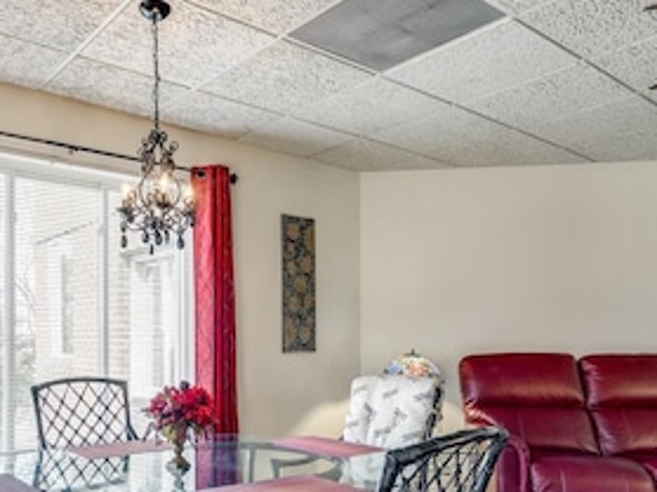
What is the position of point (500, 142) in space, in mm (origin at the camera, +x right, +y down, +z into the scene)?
(1085, -639, 4434)

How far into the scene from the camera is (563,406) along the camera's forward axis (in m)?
4.32

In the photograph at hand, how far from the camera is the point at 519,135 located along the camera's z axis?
4.29 meters

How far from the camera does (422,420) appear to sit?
2822 mm

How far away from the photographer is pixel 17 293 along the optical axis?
9.82 ft

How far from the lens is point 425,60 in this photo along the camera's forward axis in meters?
3.14

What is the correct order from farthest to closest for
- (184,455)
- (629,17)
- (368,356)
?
(368,356), (629,17), (184,455)

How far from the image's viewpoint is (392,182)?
505 centimetres

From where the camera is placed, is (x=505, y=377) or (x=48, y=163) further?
(x=505, y=377)

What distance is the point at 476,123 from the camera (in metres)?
4.04

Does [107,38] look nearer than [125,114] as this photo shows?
Yes

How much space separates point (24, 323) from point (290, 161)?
2.27 metres

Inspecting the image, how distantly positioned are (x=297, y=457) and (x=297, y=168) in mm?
2566

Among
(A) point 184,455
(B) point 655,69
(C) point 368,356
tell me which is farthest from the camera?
(C) point 368,356

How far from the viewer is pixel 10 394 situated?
2858 millimetres

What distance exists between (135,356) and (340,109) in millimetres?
1930

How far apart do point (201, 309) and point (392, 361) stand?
5.80ft

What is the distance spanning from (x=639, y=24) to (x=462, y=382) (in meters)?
2.42

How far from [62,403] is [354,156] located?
2755mm

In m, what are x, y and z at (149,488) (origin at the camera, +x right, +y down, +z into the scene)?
(-0.61, 0.83, 1.87)

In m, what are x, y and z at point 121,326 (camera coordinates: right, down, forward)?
(-1.29, 0.50, 3.50)

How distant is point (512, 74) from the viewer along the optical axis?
11.0 feet

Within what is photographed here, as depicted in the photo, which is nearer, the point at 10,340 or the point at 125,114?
the point at 10,340
